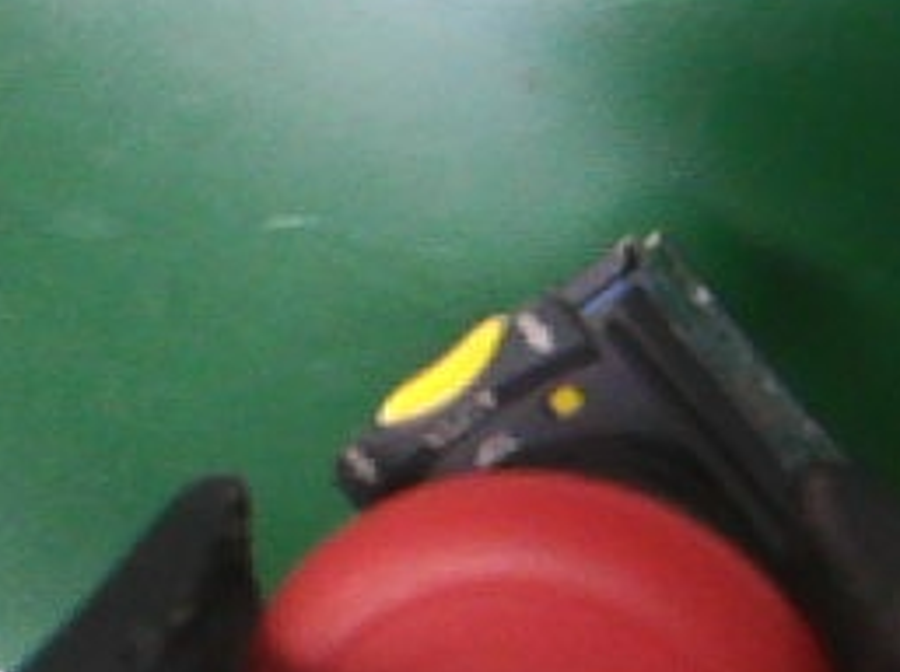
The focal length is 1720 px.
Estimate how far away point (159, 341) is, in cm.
20.5
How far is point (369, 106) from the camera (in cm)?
19.9
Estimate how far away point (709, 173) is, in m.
0.195
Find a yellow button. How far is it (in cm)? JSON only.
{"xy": [453, 372], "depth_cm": 12.4}
